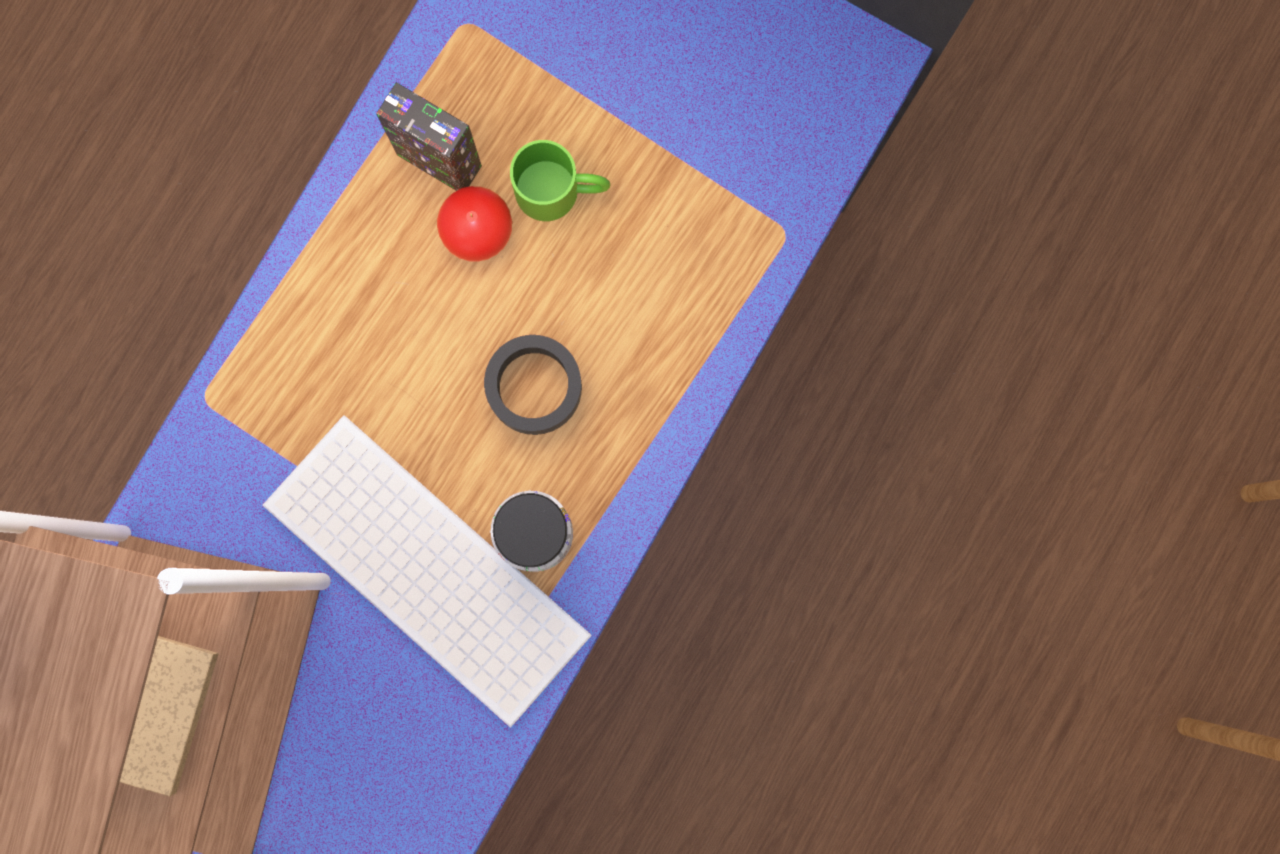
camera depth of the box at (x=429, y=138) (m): 1.71
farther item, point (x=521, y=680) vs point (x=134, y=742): point (x=521, y=680)
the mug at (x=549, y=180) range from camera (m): 1.88
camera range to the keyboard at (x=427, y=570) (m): 1.83
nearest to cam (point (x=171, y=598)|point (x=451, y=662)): point (x=171, y=598)
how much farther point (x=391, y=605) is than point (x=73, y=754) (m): 0.62
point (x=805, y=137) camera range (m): 1.89
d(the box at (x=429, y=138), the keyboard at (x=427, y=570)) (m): 0.46
